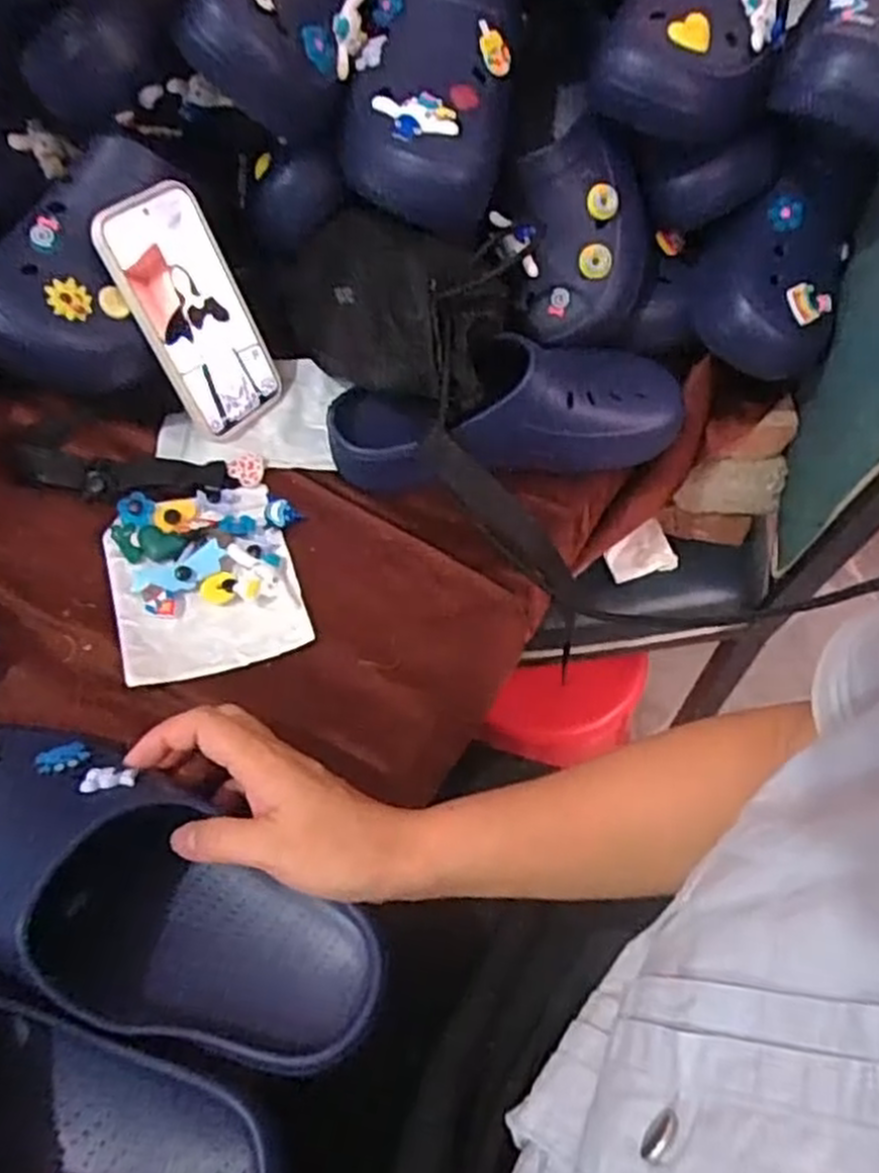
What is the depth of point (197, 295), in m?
0.560
